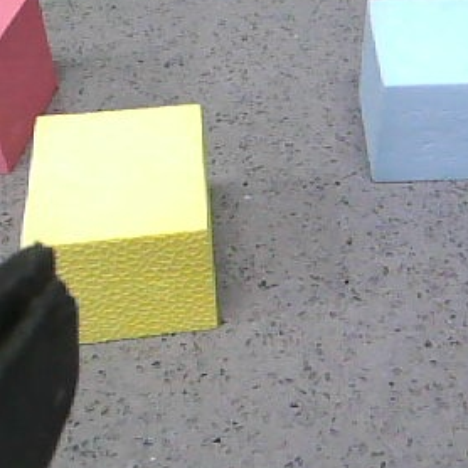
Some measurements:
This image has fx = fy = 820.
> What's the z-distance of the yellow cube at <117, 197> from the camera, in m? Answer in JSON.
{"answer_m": 0.281}
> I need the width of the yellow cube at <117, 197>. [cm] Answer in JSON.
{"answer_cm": 6.0}
